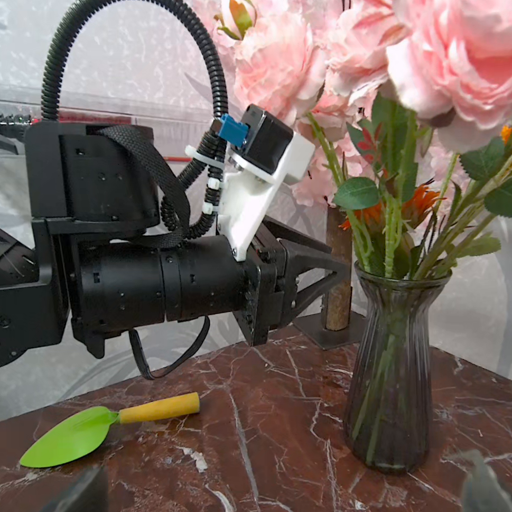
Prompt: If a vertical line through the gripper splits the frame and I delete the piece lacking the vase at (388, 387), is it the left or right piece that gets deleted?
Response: Left

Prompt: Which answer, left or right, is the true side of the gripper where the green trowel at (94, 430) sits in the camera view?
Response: Left

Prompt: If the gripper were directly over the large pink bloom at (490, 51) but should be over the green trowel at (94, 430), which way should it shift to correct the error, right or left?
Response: Left

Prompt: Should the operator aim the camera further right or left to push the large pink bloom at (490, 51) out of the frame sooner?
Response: Left

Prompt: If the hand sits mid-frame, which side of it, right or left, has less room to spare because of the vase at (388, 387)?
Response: Right

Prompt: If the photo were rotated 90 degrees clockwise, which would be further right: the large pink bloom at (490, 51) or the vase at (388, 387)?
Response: The large pink bloom

